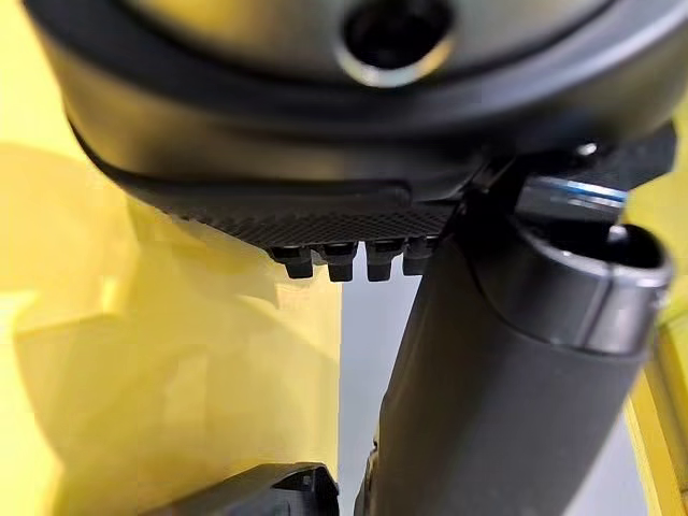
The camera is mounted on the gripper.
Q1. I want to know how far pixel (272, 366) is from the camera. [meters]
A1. Around 0.217 m

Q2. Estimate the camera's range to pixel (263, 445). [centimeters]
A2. Around 19.9 cm

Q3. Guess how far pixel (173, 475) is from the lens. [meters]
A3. Around 0.136 m

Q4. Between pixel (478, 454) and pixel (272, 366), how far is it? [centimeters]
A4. Around 17.7 cm

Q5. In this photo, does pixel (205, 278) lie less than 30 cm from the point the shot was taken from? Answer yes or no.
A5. Yes

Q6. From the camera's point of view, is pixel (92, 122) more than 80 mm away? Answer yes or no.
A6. No

